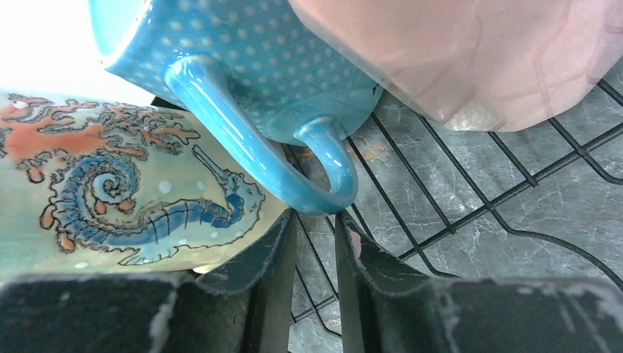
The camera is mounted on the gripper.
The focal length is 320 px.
(1) Would moving the gripper left in the camera's view bring it closer to the coral-patterned cup located at (x=131, y=198)?
Solution: yes
(2) If a detector's box for the coral-patterned cup located at (x=131, y=198) landed squarely on the light blue cup located at (x=225, y=55), is the box displaced to the right or left of where it belongs?
Solution: right
